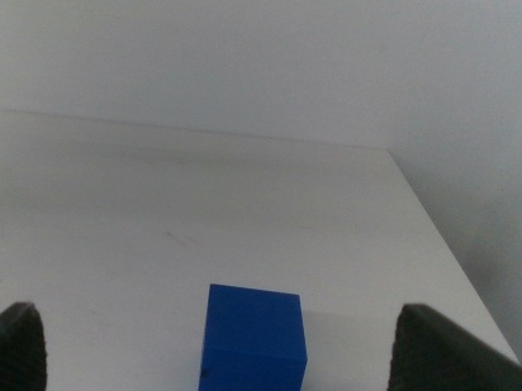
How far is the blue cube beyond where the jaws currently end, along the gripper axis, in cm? 12.4 cm
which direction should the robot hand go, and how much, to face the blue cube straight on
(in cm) right 2.4 cm; down 8.9 cm
